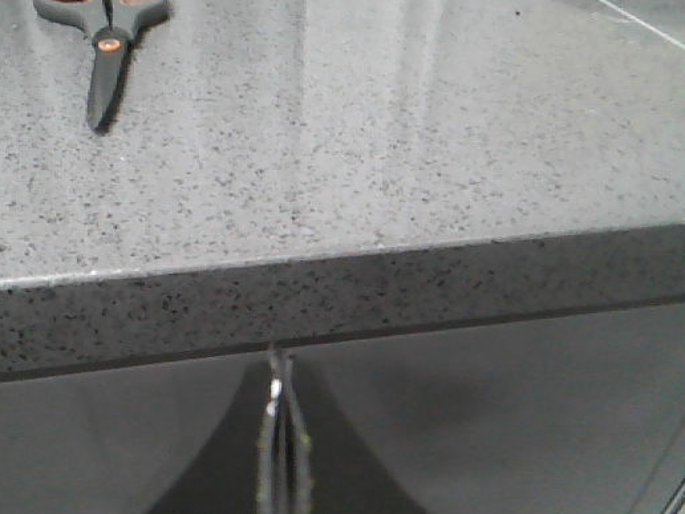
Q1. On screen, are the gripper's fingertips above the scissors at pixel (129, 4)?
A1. No.

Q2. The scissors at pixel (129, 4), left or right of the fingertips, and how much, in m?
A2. 0.087 m to the left, roughly.

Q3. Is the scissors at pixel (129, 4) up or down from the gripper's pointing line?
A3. Go up.

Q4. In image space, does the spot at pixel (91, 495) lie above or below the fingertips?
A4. In the photo, the spot at pixel (91, 495) is below the fingertips.

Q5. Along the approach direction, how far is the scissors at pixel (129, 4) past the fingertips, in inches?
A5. Approx. 12.2 in.

